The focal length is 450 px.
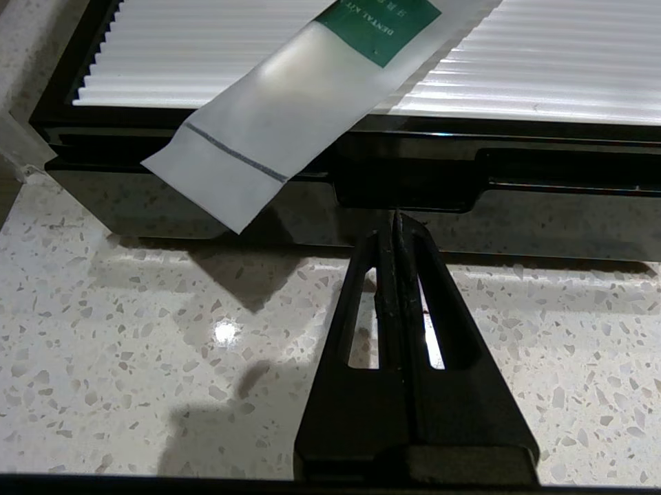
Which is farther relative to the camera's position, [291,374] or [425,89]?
[291,374]

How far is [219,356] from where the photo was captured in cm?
16.3

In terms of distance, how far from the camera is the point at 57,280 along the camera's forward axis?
180mm

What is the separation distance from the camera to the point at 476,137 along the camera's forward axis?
12.0 centimetres

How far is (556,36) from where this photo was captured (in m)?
0.136

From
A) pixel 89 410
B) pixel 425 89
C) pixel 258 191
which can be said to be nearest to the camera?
pixel 258 191

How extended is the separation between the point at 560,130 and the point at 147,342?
0.153 metres

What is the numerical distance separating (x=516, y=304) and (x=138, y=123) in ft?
0.463

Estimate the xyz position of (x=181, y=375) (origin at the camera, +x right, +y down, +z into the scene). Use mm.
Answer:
(-52, 46, 160)

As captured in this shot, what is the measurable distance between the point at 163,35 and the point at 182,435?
12.9 cm

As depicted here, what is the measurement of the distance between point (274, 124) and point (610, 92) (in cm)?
9.6

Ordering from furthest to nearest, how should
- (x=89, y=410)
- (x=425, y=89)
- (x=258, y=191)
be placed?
1. (x=89, y=410)
2. (x=425, y=89)
3. (x=258, y=191)

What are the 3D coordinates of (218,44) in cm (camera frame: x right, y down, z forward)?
(-3.4, -6.1, 13.8)

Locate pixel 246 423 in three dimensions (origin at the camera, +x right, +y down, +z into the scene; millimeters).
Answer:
(-28, 60, 152)

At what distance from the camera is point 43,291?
17.8cm

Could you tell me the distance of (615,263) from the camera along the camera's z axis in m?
0.172

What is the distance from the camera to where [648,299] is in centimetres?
16.4

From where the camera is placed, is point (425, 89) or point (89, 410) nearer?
point (425, 89)

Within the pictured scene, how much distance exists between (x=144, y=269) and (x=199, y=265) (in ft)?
0.071

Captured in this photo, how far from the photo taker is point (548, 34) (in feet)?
0.446

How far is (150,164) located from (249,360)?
0.258 feet

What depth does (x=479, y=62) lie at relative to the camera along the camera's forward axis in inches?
5.13

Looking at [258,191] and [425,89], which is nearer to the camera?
[258,191]
